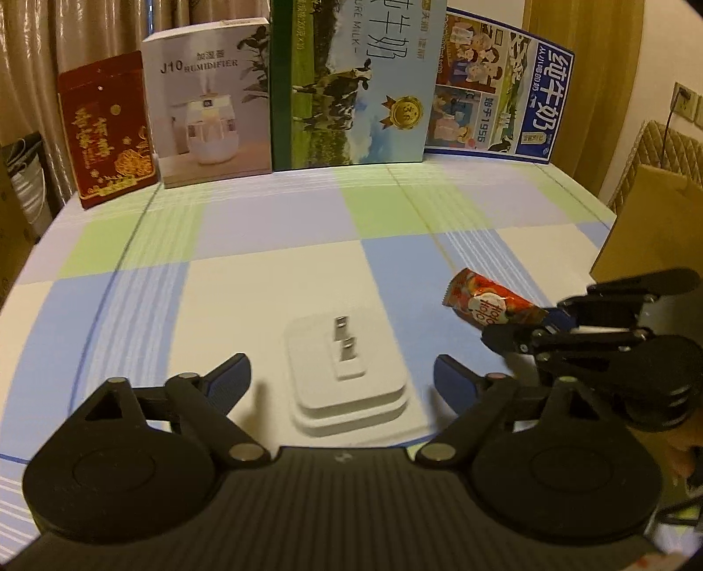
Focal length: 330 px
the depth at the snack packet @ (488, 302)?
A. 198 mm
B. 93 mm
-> A
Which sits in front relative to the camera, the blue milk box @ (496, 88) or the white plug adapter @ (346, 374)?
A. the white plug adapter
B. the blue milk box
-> A
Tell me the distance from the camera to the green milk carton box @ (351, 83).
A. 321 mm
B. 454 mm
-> A
